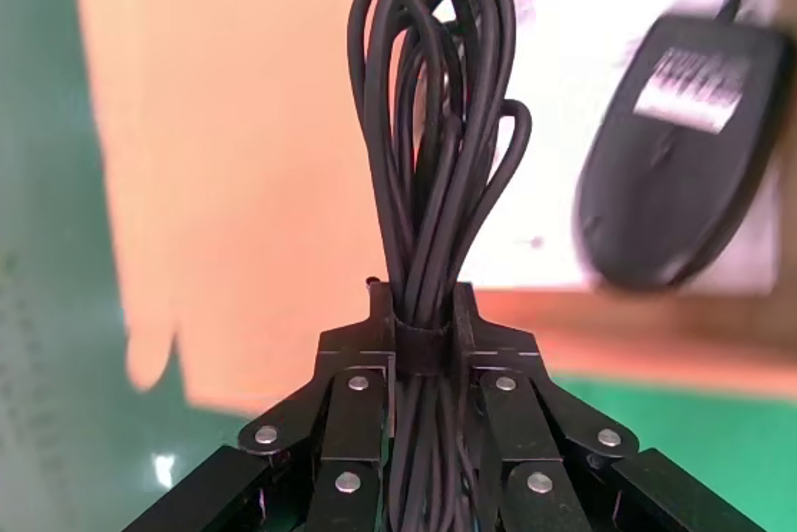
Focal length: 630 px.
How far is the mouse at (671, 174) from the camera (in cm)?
22.7
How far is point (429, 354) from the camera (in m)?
0.154
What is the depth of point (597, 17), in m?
0.262
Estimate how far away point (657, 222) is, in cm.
24.1
